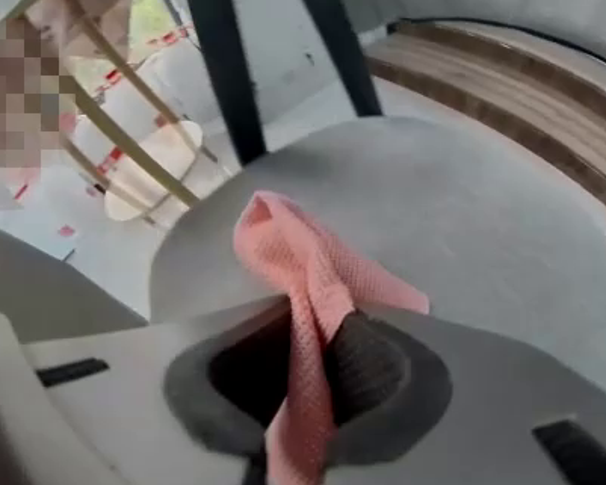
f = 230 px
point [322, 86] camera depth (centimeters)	94
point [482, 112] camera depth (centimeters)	58
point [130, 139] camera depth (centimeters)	37
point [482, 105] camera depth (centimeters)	56
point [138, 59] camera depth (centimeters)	90
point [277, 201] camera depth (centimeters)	12
